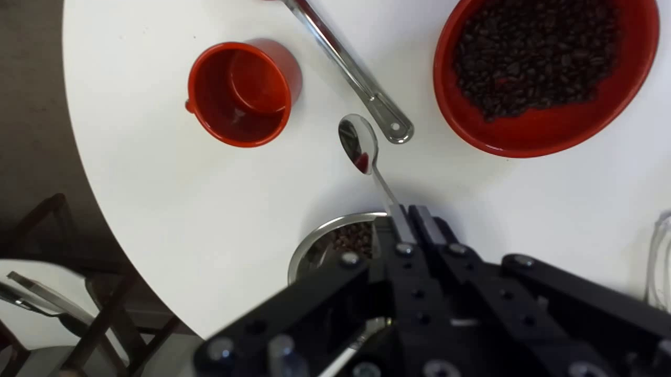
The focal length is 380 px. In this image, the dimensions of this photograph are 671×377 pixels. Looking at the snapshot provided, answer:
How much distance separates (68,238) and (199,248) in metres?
1.25

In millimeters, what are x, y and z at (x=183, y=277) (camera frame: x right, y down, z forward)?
(-217, 128, 552)

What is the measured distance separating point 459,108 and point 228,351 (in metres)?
0.33

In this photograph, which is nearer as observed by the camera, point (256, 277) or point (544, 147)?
point (544, 147)

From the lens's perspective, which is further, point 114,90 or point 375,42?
point 114,90

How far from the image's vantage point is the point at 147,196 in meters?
0.49

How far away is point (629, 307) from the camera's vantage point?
0.10 metres

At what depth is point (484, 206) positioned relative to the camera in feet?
1.41

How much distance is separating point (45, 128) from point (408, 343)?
5.096ft

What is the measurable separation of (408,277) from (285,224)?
386 mm

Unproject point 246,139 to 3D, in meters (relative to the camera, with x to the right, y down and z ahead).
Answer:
(-0.081, -0.045, 0.353)

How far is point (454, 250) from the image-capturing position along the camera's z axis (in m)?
0.13

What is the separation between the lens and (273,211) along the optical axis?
18.77 inches

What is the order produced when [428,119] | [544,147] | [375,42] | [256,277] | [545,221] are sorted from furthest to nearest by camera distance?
[256,277] → [545,221] → [428,119] → [375,42] → [544,147]

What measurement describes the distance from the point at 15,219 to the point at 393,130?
1684mm

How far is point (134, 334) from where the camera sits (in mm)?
1118

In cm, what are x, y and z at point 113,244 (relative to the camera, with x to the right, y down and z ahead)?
(-84.6, 21.6, 147.2)

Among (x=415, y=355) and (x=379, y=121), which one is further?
(x=379, y=121)

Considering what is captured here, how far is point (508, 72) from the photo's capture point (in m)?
0.35

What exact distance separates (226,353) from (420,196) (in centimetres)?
37.4

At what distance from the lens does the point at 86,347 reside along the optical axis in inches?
35.64

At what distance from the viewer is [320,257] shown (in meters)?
0.46

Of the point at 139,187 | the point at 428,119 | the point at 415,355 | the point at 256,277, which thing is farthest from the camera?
the point at 256,277
